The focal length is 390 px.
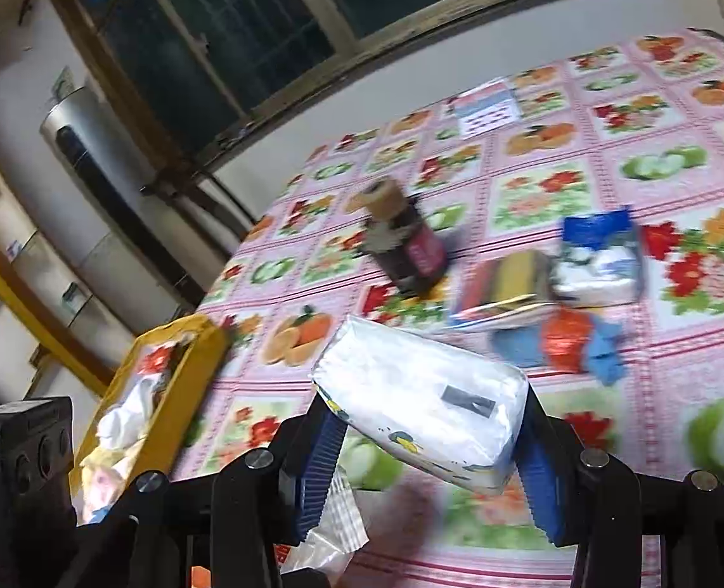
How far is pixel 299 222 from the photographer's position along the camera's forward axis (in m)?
0.61

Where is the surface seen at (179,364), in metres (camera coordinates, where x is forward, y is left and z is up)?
(0.417, 0.215, -0.082)

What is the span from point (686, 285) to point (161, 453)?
470 mm

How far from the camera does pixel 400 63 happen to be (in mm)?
1261

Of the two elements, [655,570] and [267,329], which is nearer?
[655,570]

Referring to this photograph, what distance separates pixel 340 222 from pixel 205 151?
1.74 metres

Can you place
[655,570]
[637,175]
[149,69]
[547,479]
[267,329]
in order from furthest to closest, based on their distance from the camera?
[149,69] → [267,329] → [637,175] → [655,570] → [547,479]

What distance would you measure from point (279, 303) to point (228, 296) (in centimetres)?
13.6

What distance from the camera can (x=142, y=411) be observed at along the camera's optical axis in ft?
1.22

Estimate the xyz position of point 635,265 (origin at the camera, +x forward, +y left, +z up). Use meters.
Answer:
(0.188, -0.160, 0.016)

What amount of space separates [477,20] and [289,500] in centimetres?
144.0

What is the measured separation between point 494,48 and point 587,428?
1355mm

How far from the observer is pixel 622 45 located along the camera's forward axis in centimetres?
44.9

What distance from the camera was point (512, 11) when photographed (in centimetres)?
98.0

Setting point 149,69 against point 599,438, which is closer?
point 599,438

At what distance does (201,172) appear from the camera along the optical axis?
5.168 feet

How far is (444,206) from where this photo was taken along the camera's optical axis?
40.4cm

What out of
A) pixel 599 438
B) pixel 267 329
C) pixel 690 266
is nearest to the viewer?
pixel 599 438

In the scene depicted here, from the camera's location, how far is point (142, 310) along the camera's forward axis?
2.09 meters

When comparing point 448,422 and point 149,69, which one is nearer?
point 448,422

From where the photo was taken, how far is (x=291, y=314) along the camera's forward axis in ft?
1.41

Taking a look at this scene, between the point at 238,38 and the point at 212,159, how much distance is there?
0.64 metres

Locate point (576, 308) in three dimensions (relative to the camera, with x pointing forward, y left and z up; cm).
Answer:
(22.1, -13.6, -1.0)
